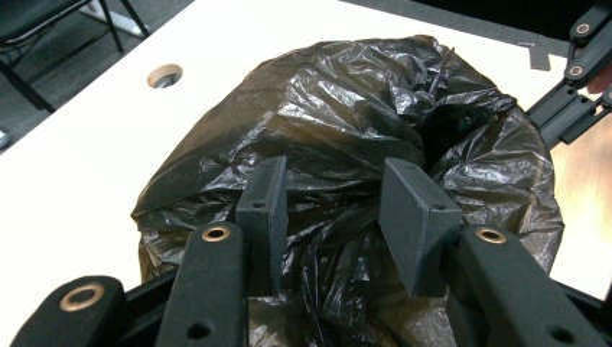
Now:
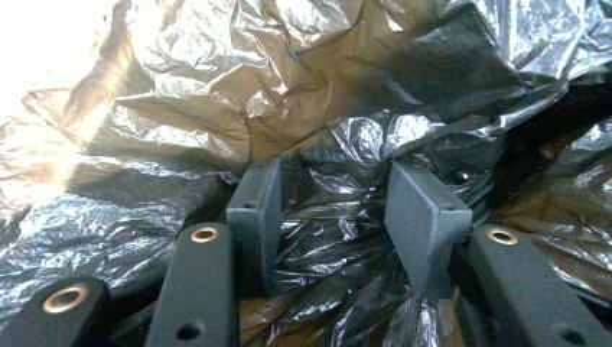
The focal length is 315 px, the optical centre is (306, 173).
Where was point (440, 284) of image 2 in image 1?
on the gripper
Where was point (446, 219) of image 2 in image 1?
moved
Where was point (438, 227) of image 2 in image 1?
moved
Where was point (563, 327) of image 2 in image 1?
on the gripper
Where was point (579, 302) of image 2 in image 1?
on the gripper
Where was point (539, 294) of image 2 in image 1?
on the gripper
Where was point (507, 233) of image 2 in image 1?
on the gripper
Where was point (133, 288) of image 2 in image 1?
on the gripper
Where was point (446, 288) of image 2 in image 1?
on the gripper
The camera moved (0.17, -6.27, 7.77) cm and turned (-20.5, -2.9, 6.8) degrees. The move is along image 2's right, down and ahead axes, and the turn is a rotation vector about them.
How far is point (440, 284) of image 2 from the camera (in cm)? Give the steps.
In image 1: it moves with the camera, so can't triangulate
Estimated depth ≈ 7.7 cm
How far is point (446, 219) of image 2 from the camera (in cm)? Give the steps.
In image 1: it moved, so can't triangulate
Estimated depth ≈ 7.1 cm
